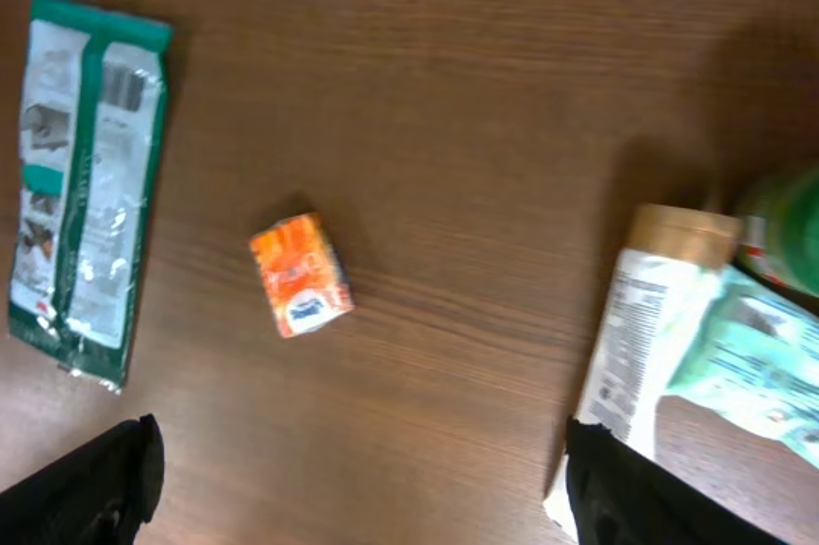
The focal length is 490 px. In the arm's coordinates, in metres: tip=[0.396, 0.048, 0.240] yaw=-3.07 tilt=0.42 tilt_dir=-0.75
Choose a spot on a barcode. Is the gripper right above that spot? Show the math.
Barcode: pixel (122, 84)
Going straight down, the gripper lands at: (463, 280)
Gap right in the image ≈ -0.256 m
Gap up in the image ≈ 0.140 m
Image right, in the arm's axes = (cos(yaw), sin(yaw)) = (cos(-3.07), sin(-3.07)) = (-0.997, -0.072)
Image up, in the arm's axes = (-sin(yaw), cos(yaw)) = (0.072, -0.997)
Move = gap right × image right + gap up × image up = -0.256 × (-0.997, -0.072) + 0.140 × (0.072, -0.997) = (0.265, -0.121) m
New position = tip + move = (0.396, 0.048) + (0.265, -0.121) = (0.661, -0.073) m
Distance to move = √(0.265² + (-0.121)²) = 0.291 m
Lined up (within 0.02 m)? 0.291 ≥ 0.02, so no
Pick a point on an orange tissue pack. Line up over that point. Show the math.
Orange tissue pack: pixel (307, 293)
Going straight down, the gripper lands at: (463, 280)
Gap right in the image ≈ -0.102 m
Gap up in the image ≈ -0.012 m
Image right, in the arm's axes = (cos(yaw), sin(yaw)) = (cos(-3.07), sin(-3.07)) = (-0.997, -0.072)
Image up, in the arm's axes = (-sin(yaw), cos(yaw)) = (0.072, -0.997)
Move = gap right × image right + gap up × image up = -0.102 × (-0.997, -0.072) + (-0.012) × (0.072, -0.997) = (0.101, 0.019) m
New position = tip + move = (0.396, 0.048) + (0.101, 0.019) = (0.497, 0.067) m
Distance to move = √(0.101² + 0.019²) = 0.103 m
Lined up to begin with (within 0.02 m)? 0.103 ≥ 0.02, so no
